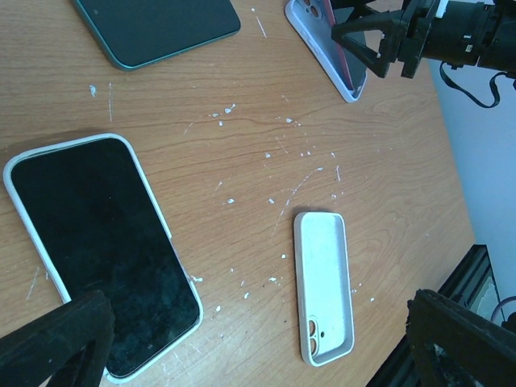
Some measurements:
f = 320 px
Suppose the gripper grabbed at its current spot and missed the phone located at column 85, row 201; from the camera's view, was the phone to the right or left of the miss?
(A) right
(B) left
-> (B)
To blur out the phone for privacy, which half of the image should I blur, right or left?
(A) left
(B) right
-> (A)
